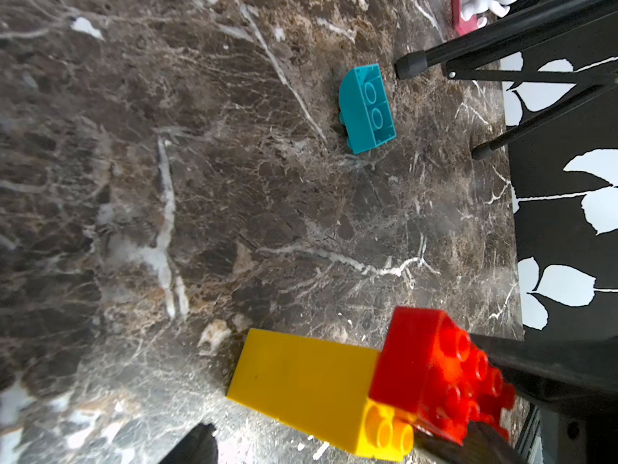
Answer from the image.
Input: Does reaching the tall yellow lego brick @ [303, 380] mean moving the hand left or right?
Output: left
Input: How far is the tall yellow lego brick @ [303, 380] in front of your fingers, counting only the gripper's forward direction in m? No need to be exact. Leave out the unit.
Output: 0.03
